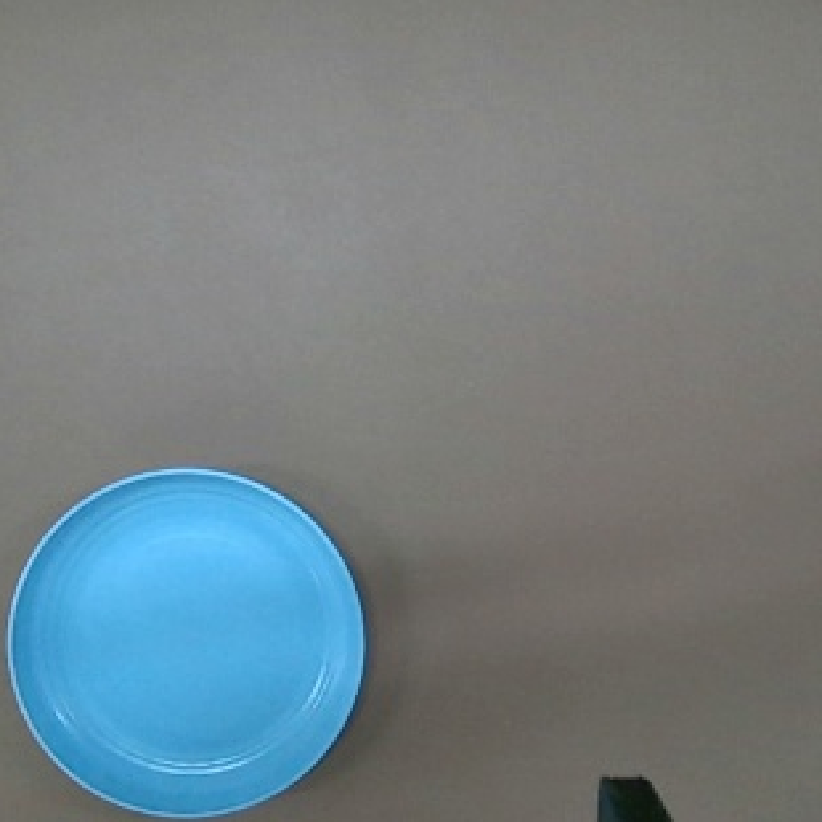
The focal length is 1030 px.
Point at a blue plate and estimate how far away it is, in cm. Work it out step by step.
Position in the image: (186, 648)
Edges: (9, 644), (361, 644)
Apparent size = 361 − 9 = 352 px
True size ≈ 19.7 cm
Depth = focal length × true size / apparent size = 1030 × 19.7 / 352 = 57.6 cm
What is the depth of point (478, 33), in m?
0.588
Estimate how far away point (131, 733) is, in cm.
59.2
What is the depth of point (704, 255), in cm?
60.0
